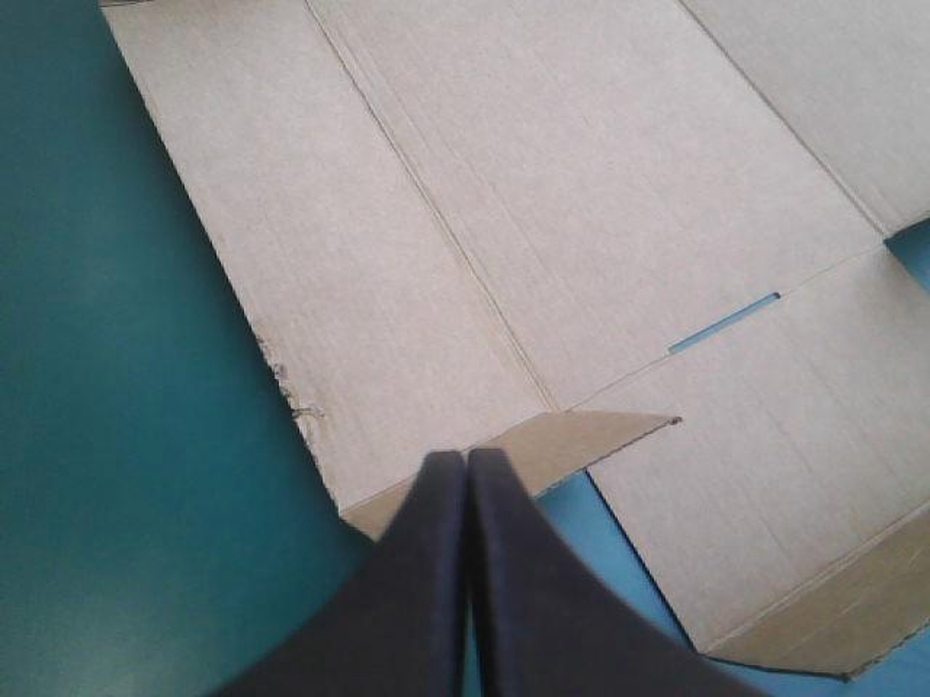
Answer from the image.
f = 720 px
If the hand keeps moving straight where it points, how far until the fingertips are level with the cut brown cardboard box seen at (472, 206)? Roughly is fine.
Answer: 23 cm
